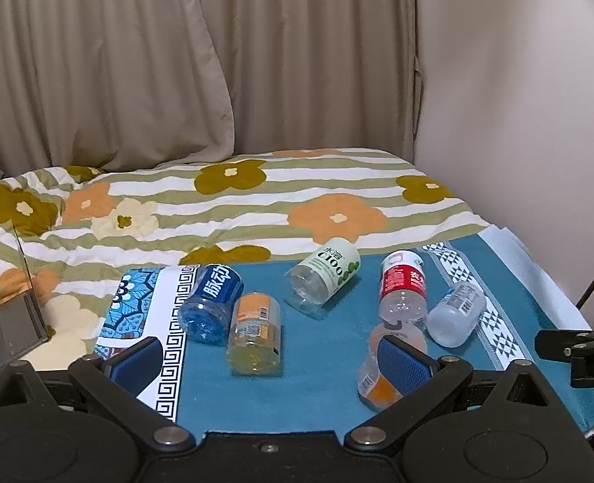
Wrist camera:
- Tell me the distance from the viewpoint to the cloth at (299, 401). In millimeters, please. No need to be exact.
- ~328 millimetres
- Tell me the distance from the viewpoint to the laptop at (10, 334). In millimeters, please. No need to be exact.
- ~564 millimetres
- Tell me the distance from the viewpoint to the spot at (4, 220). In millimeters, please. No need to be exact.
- ~819 millimetres
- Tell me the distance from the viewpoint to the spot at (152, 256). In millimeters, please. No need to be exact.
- ~842 millimetres
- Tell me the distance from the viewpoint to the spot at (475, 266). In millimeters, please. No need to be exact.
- ~512 millimetres
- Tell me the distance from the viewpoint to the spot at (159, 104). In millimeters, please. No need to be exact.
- ~1250 millimetres
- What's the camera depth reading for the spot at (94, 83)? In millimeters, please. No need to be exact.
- ~1164 millimetres
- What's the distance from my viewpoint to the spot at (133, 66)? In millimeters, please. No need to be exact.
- ~1133 millimetres
